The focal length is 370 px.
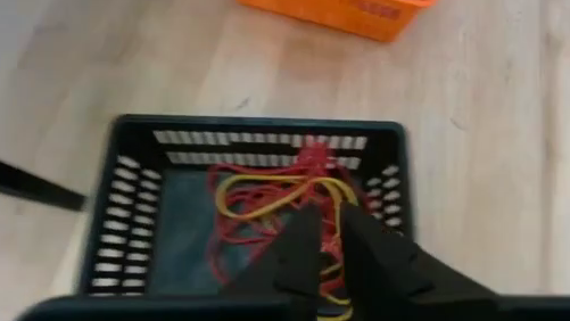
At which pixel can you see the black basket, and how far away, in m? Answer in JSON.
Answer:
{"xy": [131, 212], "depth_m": 0.204}

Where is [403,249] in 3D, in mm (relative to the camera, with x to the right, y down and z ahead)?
(24, 18, 74)

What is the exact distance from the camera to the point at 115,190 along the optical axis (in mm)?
192

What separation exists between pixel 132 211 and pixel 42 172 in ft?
0.294

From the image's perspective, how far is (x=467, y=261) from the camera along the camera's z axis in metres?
0.222

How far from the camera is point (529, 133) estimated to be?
24.7cm

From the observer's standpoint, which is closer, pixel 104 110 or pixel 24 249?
pixel 24 249

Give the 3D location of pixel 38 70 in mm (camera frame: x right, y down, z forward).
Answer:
(-182, -67, 272)

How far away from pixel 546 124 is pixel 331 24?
6.56 inches

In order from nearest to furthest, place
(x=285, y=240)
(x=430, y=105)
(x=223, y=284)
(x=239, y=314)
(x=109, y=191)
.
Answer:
(x=239, y=314) → (x=285, y=240) → (x=109, y=191) → (x=223, y=284) → (x=430, y=105)

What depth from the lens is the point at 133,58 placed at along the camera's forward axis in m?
0.274

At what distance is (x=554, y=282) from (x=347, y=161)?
14.3cm

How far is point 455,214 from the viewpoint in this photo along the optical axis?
0.231 meters

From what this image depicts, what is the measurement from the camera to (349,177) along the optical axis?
23.3 cm

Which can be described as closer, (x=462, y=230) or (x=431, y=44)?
(x=462, y=230)

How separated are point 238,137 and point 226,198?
0.049 metres

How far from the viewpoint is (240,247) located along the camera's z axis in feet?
0.741

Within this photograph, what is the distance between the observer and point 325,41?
27.5 cm
